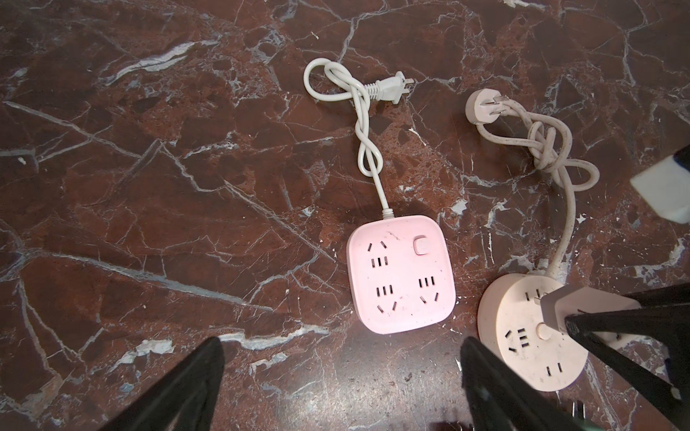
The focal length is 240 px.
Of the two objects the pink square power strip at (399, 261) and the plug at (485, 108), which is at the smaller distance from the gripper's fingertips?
pink square power strip
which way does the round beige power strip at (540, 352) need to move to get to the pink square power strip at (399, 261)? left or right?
left
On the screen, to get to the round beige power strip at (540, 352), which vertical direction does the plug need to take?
down
